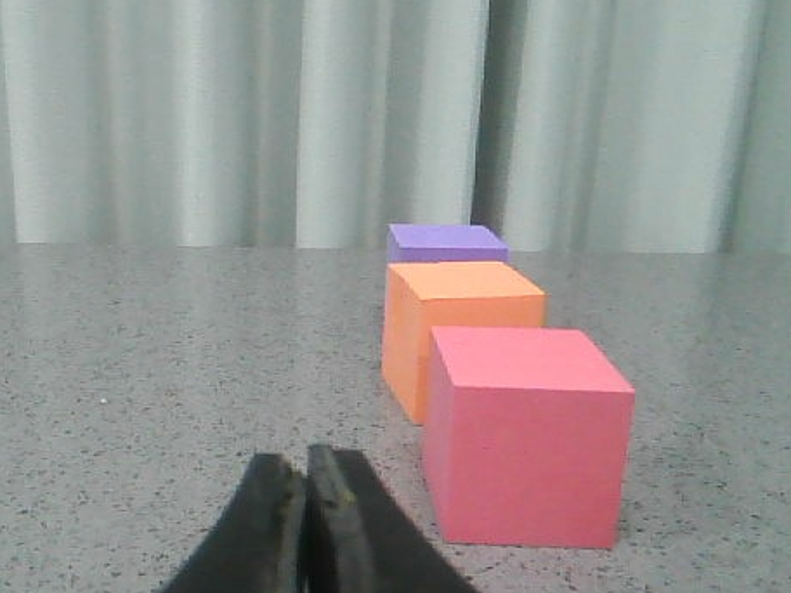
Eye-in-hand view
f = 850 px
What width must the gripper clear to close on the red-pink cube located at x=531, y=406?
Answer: Edge to edge, the red-pink cube located at x=531, y=406 spans 0.072 metres.
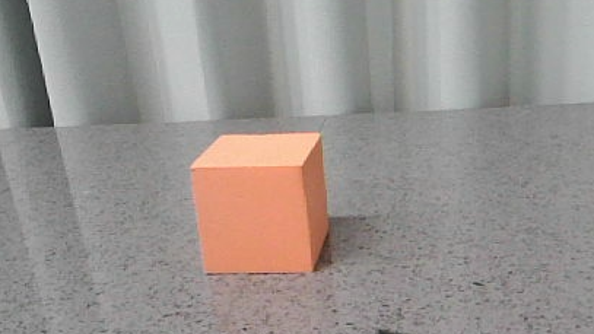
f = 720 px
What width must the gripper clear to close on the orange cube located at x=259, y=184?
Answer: Edge to edge, the orange cube located at x=259, y=184 spans 0.074 metres.
